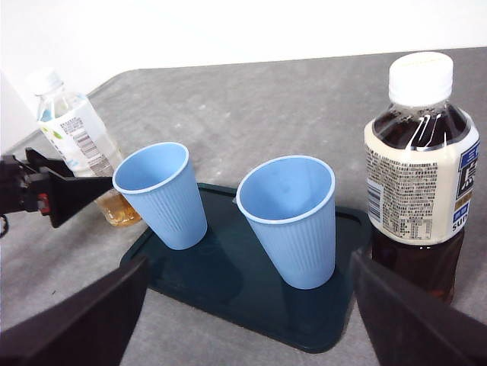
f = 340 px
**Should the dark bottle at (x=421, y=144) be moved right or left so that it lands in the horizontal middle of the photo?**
left

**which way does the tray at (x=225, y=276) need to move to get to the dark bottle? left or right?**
right

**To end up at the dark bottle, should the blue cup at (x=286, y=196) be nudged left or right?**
right

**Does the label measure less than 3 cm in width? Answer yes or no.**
no

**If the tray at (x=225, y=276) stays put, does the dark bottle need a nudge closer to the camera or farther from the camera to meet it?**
farther

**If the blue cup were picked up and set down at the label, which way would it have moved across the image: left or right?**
left

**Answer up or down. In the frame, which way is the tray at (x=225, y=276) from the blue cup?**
down

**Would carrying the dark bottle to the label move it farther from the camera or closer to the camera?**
farther

